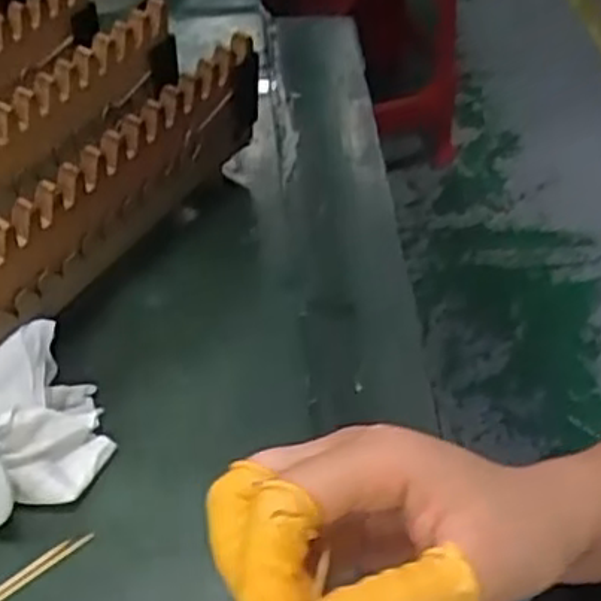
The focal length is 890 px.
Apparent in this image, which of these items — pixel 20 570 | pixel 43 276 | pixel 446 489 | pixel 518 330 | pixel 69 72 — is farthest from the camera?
pixel 518 330

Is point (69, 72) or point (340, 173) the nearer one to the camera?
point (69, 72)

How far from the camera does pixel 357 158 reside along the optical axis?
552 millimetres

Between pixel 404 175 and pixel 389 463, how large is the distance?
145.1cm

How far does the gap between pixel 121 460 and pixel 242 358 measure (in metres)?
0.082

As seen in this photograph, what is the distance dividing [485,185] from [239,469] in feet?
4.978

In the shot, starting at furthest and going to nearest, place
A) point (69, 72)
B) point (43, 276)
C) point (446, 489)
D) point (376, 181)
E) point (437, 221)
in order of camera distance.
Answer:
1. point (437, 221)
2. point (376, 181)
3. point (69, 72)
4. point (43, 276)
5. point (446, 489)

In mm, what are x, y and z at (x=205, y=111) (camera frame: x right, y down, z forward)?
(-48, -93, 450)

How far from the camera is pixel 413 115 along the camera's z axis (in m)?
1.686

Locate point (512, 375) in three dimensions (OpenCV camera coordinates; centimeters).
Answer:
(33.5, 12.0, 142.8)

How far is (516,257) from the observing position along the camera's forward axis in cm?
160.0

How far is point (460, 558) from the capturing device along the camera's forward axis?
9.86 inches

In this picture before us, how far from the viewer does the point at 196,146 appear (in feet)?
1.481

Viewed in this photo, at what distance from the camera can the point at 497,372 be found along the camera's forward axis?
4.695 feet

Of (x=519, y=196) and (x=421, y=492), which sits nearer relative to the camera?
(x=421, y=492)

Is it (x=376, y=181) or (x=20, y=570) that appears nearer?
(x=20, y=570)

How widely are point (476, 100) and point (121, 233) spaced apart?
4.982 ft

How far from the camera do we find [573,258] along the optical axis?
1612 mm

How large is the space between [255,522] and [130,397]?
0.529 ft

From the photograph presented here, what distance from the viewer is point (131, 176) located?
16.65 inches

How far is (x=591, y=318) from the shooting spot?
4.998ft

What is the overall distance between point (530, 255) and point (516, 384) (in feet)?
0.964

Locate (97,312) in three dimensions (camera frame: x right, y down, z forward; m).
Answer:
(-0.097, 0.006, 0.423)
